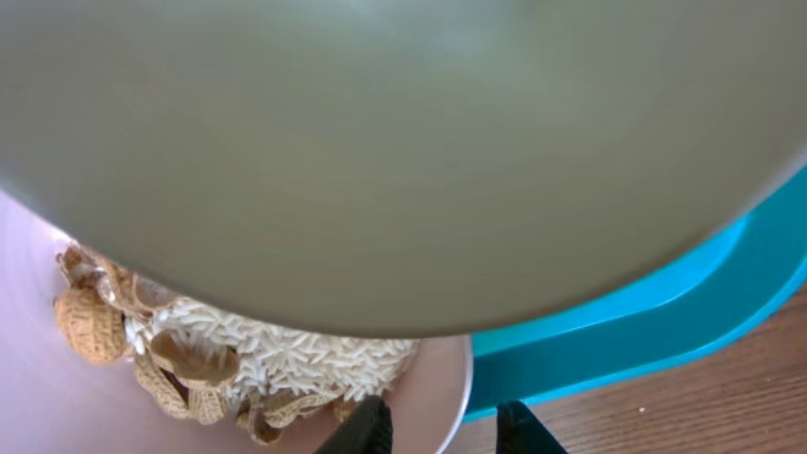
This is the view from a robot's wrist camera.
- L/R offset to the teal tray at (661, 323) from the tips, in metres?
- 0.074 m to the right.
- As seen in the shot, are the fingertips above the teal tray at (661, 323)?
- No.
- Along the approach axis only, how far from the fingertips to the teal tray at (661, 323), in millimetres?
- 61 mm.
